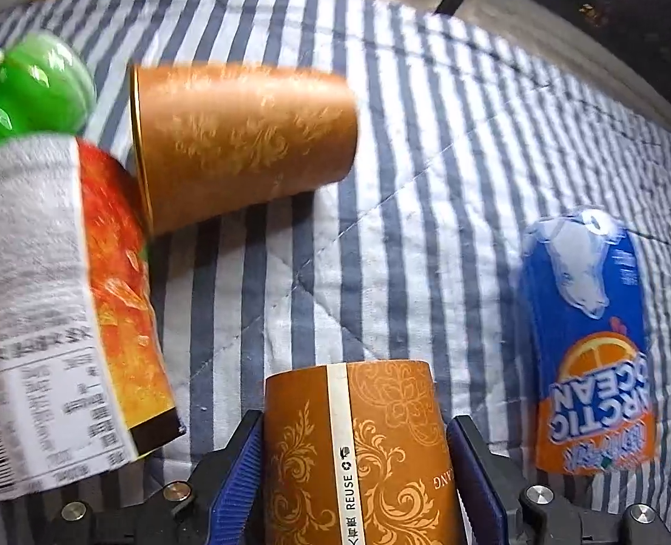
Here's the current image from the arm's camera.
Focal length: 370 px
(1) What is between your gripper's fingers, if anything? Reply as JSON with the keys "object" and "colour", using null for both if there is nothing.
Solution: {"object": "patterned cup", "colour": "orange-brown"}
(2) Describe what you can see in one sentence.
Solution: On a striped cloth, an orange-brown patterned cup sits between two gripper fingers, with a similar cup on its side, a snack packet, a shiny green object and a blue and orange Arctic Ocean drink container around it.
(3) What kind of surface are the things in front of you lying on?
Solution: They are lying on a quilted fabric with dark blue-grey and white stripes.
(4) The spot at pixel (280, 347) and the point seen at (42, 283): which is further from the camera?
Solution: The spot at pixel (280, 347)
